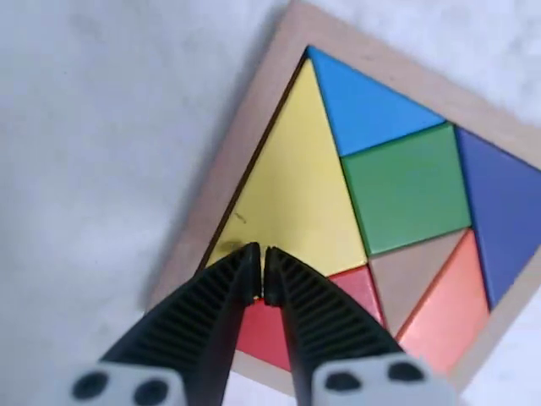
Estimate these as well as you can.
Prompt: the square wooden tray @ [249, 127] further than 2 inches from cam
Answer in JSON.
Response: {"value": true}

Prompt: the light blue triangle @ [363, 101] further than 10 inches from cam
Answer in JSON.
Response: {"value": false}

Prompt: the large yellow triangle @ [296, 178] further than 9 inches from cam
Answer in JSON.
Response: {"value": false}

